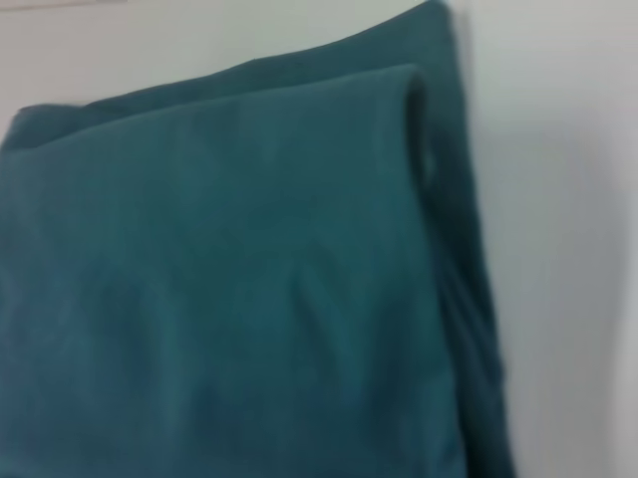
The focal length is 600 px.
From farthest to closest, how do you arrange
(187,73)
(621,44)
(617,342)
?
(187,73)
(621,44)
(617,342)

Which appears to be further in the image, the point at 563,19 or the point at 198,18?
the point at 198,18

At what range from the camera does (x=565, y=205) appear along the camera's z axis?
249mm

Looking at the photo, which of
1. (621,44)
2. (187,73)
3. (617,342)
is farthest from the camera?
(187,73)

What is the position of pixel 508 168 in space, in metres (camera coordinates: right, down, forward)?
(0.080, -0.031, 0.263)

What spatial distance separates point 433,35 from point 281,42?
0.084 m

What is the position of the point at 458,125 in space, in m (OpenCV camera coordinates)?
(0.061, -0.053, 0.277)

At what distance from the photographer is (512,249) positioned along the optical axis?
0.818 feet

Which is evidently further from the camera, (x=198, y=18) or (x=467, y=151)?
(x=198, y=18)

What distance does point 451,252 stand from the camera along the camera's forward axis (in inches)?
10.06

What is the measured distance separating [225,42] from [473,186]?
173 mm

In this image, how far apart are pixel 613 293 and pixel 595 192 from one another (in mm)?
42

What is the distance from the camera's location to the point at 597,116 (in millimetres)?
258

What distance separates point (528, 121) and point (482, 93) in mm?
26

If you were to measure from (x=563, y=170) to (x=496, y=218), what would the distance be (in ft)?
0.110

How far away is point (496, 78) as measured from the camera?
0.922ft

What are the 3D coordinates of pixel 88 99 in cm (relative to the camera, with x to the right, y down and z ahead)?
(-14.4, -8.6, 36.9)

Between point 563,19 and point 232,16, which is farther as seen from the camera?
point 232,16

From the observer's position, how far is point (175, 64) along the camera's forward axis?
1.165ft

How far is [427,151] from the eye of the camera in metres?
0.273

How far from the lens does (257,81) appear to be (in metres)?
0.328

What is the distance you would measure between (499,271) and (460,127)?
71 millimetres

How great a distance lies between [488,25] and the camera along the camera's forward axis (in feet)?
0.961
